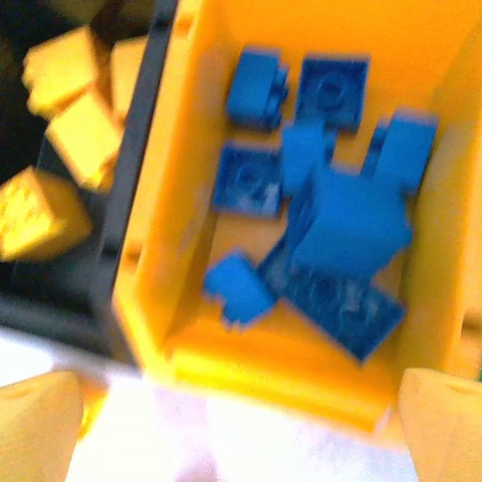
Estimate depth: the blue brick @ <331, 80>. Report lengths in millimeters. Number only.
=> 188
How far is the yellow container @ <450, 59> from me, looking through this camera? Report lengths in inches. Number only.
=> 6.7
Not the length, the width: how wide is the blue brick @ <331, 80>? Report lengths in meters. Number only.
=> 0.031
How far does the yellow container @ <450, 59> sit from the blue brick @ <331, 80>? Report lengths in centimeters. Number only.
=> 5.0
